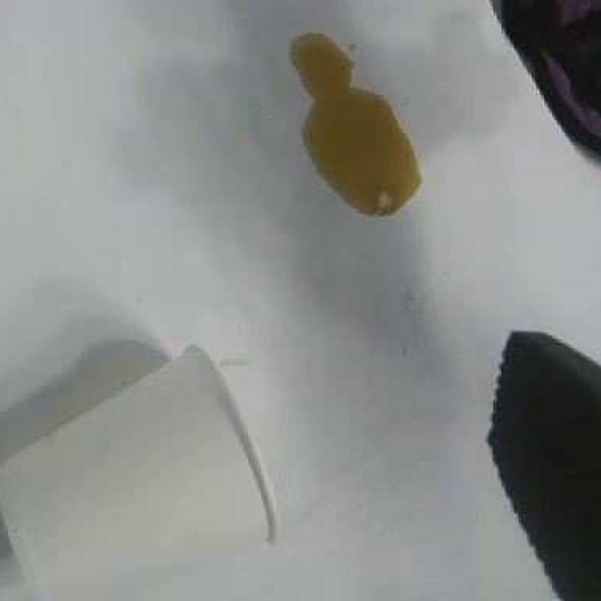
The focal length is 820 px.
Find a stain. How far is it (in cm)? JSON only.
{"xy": [353, 143], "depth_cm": 36.3}
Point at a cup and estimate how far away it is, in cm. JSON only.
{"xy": [133, 483], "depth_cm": 24.4}
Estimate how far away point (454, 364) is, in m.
0.382
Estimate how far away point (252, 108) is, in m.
0.346
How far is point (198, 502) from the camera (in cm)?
24.6
